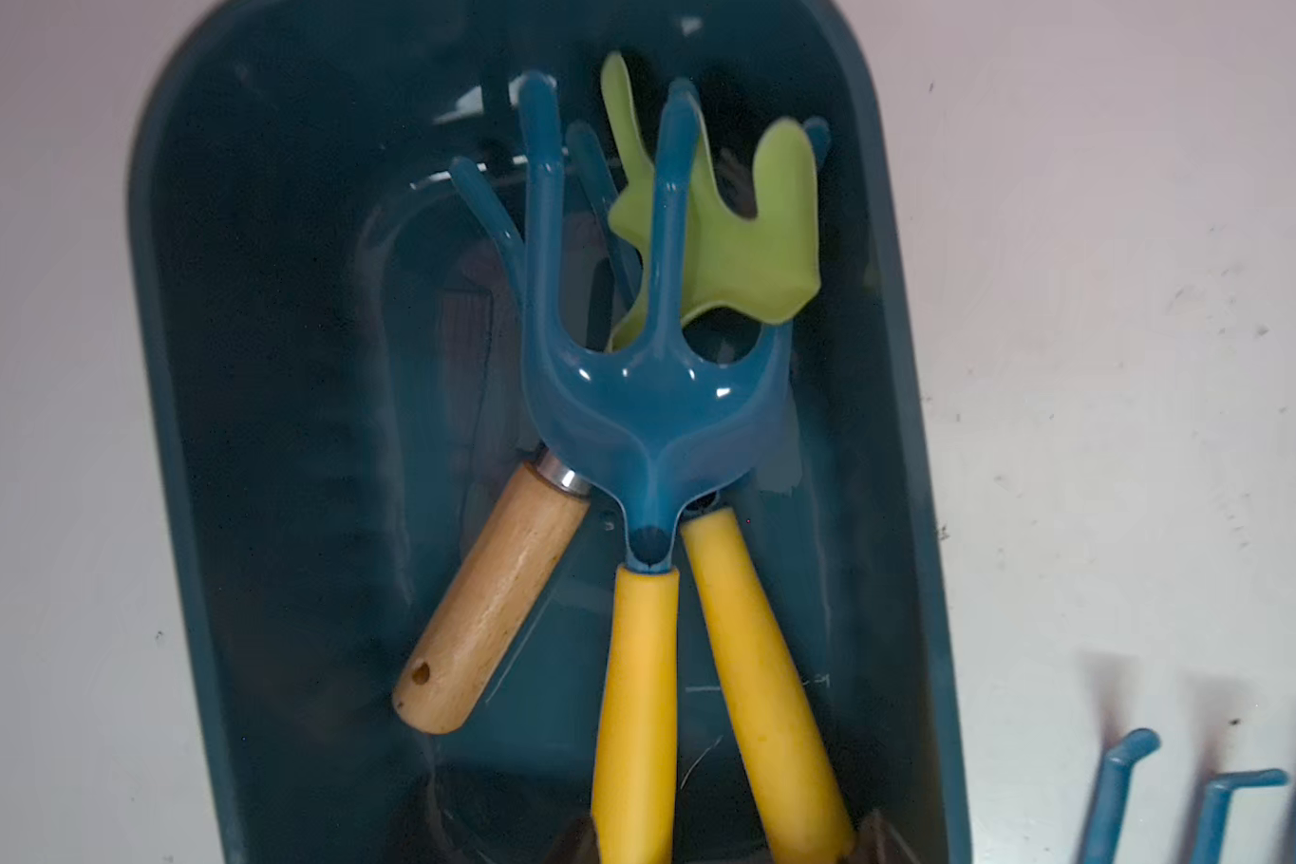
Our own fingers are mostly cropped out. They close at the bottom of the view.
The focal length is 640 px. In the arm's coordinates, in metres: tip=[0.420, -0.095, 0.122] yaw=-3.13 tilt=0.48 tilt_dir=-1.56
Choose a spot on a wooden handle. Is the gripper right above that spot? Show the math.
Wooden handle: at (488, 615)
Going straight down, the gripper lands at: (721, 685)
Gap right in the picture ≈ -0.069 m
Gap up in the picture ≈ 0.019 m
Picture right, in the arm's axes = (cos(yaw), sin(yaw)) = (cos(-3.13), sin(-3.13)) = (-1.000, -0.012)
Picture up, in the arm's axes = (-sin(yaw), cos(yaw)) = (0.012, -1.000)
Move = gap right × picture right + gap up × picture up = -0.069 × (-1.000, -0.012) + 0.019 × (0.012, -1.000) = (0.069, -0.018) m
New position = tip + move = (0.420, -0.095) + (0.069, -0.018) = (0.489, -0.113) m
Length of the move = √(0.069² + (-0.018)²) = 0.071 m
Lined up (within 0.02 m)? 0.071 ≥ 0.02, so no
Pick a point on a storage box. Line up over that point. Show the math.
Storage box: at (243, 449)
Going straight down, the gripper lands at: (721, 685)
Gap right in the picture ≈ -0.114 m
Gap up in the picture ≈ 0.062 m
Picture right, in the arm's axes = (cos(yaw), sin(yaw)) = (cos(-3.13), sin(-3.13)) = (-1.000, -0.012)
Picture up, in the arm's axes = (-sin(yaw), cos(yaw)) = (0.012, -1.000)
Move = gap right × picture right + gap up × picture up = -0.114 × (-1.000, -0.012) + 0.062 × (0.012, -1.000) = (0.115, -0.061) m
New position = tip + move = (0.420, -0.095) + (0.115, -0.061) = (0.535, -0.156) m
Length of the move = √(0.115² + (-0.061)²) = 0.130 m
Lined up before the move (within 0.02 m)? 0.130 ≥ 0.02, so no
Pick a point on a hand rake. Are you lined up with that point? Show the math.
Hand rake: at (647, 487)
Going straight down, the gripper lands at: (721, 685)
Gap right in the picture ≈ -0.019 m
Gap up in the picture ≈ 0.054 m
Picture right, in the arm's axes = (cos(yaw), sin(yaw)) = (cos(-3.13), sin(-3.13)) = (-1.000, -0.012)
Picture up, in the arm's axes = (-sin(yaw), cos(yaw)) = (0.012, -1.000)
Move = gap right × picture right + gap up × picture up = -0.019 × (-1.000, -0.012) + 0.054 × (0.012, -1.000) = (0.020, -0.054) m
New position = tip + move = (0.420, -0.095) + (0.020, -0.054) = (0.440, -0.149) m
Length of the move = √(0.020² + (-0.054)²) = 0.058 m
Lined up (within 0.02 m)? 0.058 ≥ 0.02, so no
